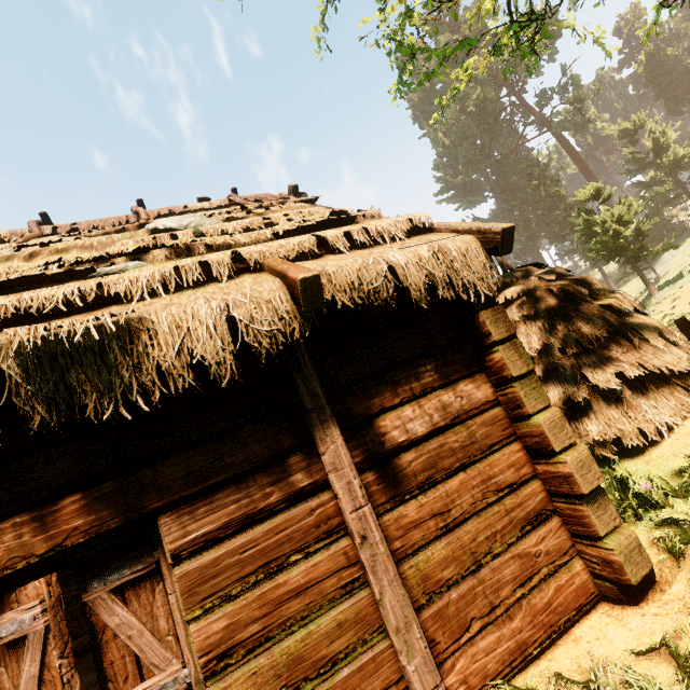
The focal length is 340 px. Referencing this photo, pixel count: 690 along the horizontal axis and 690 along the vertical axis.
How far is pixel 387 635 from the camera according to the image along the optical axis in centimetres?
257

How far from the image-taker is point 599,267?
51938mm

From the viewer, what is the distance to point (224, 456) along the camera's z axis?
2645 millimetres

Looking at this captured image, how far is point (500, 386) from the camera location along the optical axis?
3.42 m

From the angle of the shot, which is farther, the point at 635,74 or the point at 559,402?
the point at 635,74

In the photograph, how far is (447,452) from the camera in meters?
3.14

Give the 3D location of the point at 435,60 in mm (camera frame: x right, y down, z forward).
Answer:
(16325, -51516, 62562)

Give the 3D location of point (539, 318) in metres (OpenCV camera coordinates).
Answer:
(2.95, -0.40, 5.23)

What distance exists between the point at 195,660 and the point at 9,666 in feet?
3.50

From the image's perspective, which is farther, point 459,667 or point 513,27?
point 513,27

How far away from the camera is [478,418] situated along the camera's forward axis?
11.0 ft

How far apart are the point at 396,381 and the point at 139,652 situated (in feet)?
8.76

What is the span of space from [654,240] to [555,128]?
2164cm

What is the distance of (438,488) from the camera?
3.02 m

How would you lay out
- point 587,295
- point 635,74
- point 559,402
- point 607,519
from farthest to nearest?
point 635,74
point 587,295
point 559,402
point 607,519

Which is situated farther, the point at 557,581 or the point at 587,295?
the point at 587,295

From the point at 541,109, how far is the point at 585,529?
73259 millimetres

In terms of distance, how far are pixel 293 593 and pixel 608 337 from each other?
4.95 metres

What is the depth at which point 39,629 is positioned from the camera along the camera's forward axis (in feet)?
6.67

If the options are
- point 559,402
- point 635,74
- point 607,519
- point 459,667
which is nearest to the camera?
point 459,667

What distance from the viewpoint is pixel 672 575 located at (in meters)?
2.86

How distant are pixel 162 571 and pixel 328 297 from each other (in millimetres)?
2345

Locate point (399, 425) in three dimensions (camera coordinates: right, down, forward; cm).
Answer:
(49, 72, 311)
